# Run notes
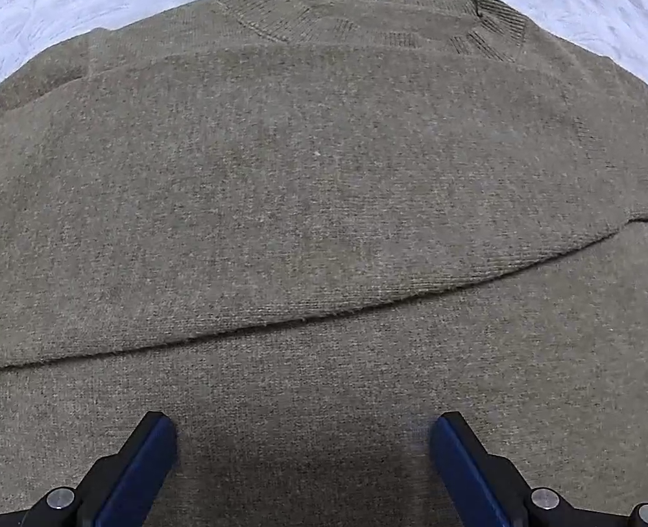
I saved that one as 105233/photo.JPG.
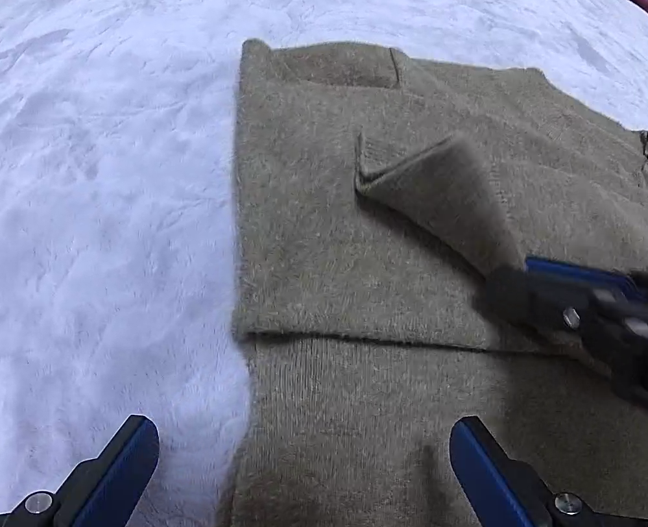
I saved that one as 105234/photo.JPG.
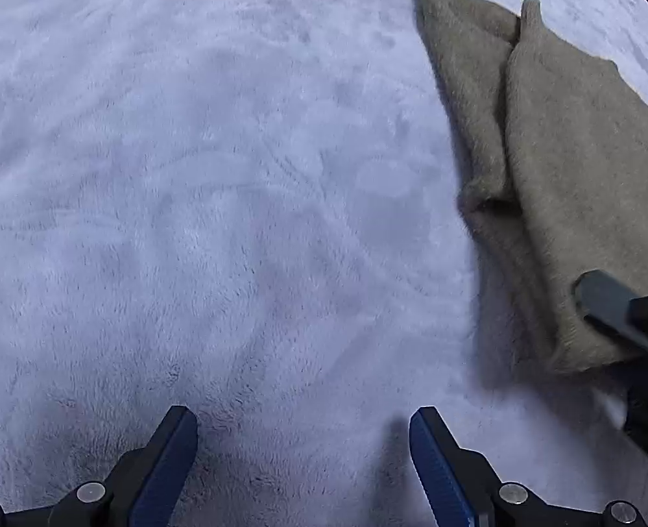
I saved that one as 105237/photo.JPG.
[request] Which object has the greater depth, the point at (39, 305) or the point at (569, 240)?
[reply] point at (569, 240)
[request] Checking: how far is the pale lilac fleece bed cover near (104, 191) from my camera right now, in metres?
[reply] 0.13
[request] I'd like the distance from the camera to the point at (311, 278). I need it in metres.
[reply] 0.14
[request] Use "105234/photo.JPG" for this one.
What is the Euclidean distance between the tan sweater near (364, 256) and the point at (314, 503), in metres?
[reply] 0.09
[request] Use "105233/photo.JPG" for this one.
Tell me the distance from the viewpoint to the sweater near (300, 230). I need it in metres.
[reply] 0.15
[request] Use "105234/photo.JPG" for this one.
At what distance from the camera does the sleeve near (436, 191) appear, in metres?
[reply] 0.15
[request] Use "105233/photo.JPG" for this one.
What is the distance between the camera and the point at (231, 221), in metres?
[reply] 0.15
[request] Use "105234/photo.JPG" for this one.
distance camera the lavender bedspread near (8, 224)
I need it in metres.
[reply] 0.15
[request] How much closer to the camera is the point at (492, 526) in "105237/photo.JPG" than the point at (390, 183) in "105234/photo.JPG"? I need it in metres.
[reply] 0.09
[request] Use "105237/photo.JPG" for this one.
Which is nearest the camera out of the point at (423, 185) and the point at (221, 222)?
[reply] point at (221, 222)
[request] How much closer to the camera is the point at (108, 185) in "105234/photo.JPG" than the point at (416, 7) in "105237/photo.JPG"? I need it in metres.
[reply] 0.05
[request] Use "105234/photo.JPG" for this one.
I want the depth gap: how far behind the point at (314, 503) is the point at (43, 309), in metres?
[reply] 0.02
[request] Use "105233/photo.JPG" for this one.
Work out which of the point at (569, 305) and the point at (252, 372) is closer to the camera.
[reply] point at (252, 372)
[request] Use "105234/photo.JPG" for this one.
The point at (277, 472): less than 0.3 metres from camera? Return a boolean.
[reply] True
